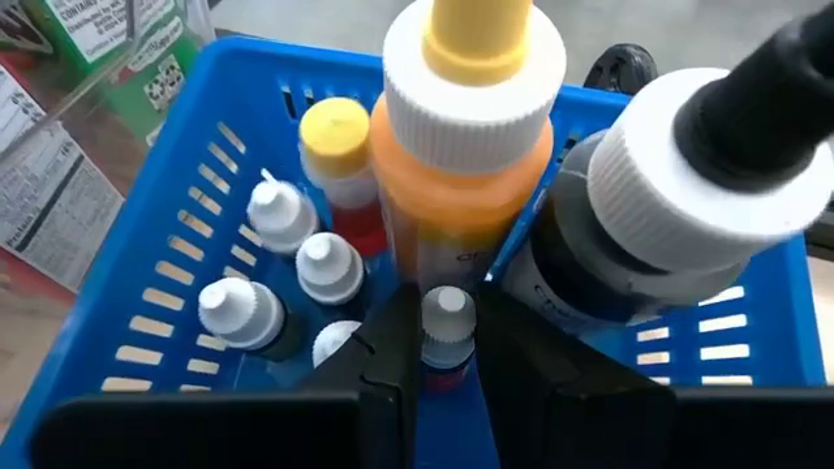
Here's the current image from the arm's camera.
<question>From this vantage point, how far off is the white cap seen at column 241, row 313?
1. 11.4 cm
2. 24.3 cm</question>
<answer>1</answer>
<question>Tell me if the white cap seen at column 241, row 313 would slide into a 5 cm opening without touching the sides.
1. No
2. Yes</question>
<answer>2</answer>
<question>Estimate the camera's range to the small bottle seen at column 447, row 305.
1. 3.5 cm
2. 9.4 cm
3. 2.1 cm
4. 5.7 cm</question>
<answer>2</answer>
